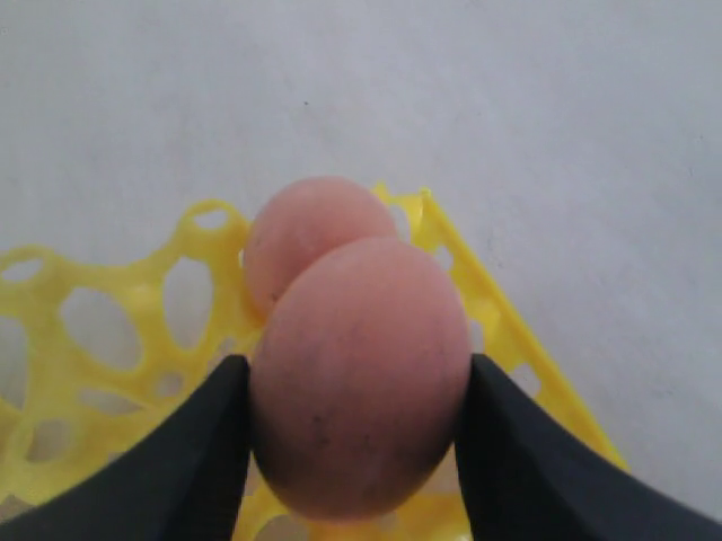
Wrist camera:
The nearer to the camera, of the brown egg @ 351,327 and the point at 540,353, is the brown egg @ 351,327.
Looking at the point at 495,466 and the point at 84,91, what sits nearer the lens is the point at 495,466.
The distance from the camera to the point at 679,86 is 317 millimetres.
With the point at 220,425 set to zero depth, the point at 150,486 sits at -21 millimetres.
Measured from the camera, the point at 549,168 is 261 millimetres away.
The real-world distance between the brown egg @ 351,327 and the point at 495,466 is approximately 34 millimetres.
